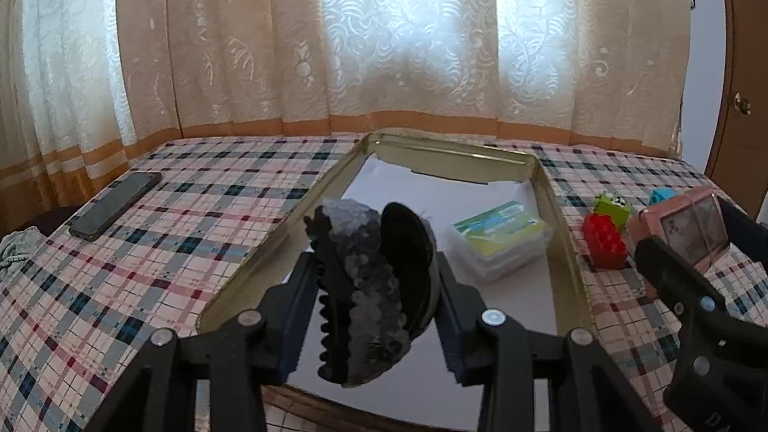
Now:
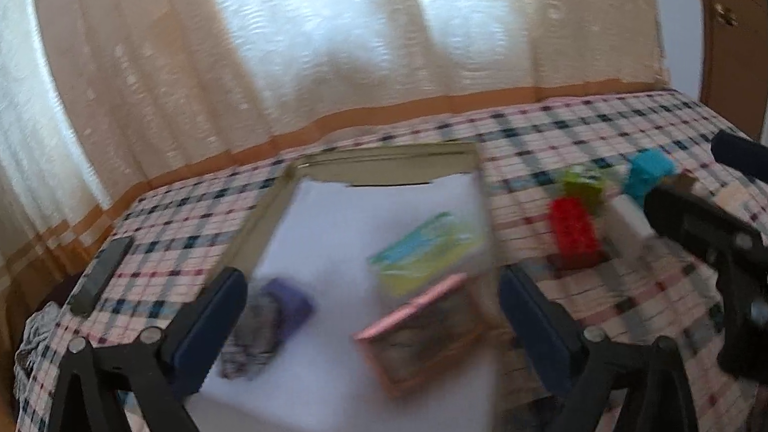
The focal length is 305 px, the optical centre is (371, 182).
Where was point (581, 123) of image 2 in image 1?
[605, 169]
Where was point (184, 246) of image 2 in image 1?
[225, 192]
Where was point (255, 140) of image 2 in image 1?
[311, 115]
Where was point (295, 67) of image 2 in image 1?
[371, 57]
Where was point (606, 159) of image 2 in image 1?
[625, 199]
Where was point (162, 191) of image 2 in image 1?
[195, 141]
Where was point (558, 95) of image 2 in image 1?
[587, 143]
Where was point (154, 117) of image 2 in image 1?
[213, 65]
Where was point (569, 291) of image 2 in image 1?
[603, 283]
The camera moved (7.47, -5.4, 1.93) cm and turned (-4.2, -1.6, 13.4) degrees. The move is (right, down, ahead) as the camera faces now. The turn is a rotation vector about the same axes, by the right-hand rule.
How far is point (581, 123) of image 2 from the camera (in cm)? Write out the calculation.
In image 1: (605, 169)
Lens distortion: too large to triangulate
Estimated depth ~ 35.0 cm
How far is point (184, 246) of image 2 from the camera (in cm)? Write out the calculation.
In image 1: (225, 192)
Lens distortion: too large to triangulate
Estimated depth ~ 32.9 cm
